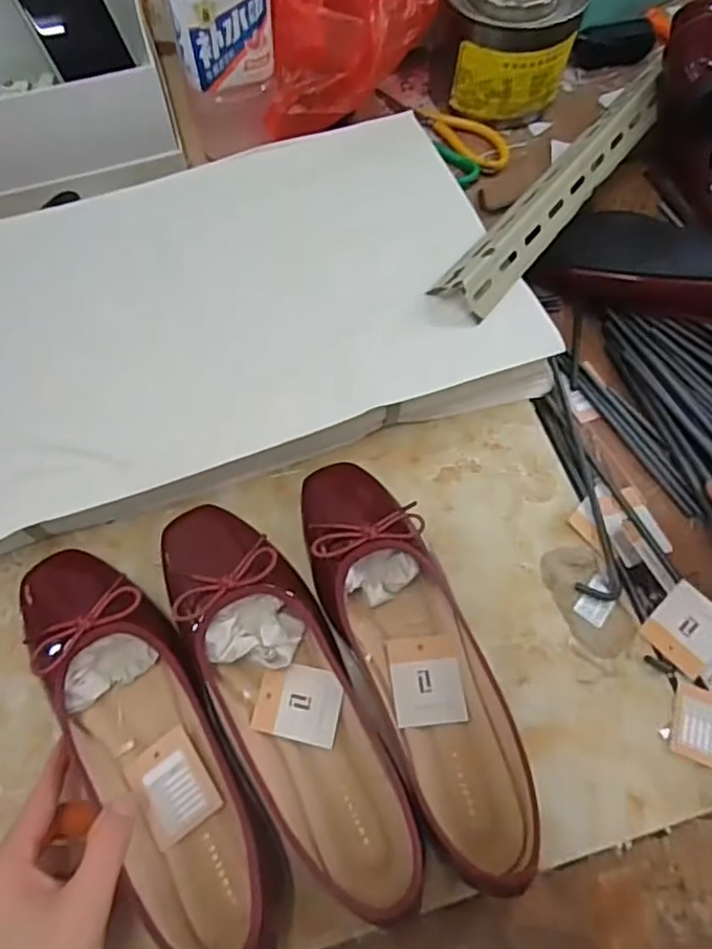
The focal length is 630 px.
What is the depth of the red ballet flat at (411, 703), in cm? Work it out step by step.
Opposite edges: (326, 465), (524, 893)
Actual size ≈ 28.8 cm
Size in the image = √((524 - 326)² + (893 - 465)²) = 472 px
Distance = focal length × actual size / size in the image = 630 × 28.8 / 472 = 38.4 cm
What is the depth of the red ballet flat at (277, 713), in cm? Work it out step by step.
Opposite edges: (195, 507), (393, 924)
Actual size ≈ 27.3 cm
Size in the image = √((393 - 195)² + (924 - 507)²) = 462 px
Distance = focal length × actual size / size in the image = 630 × 27.3 / 462 = 37.2 cm
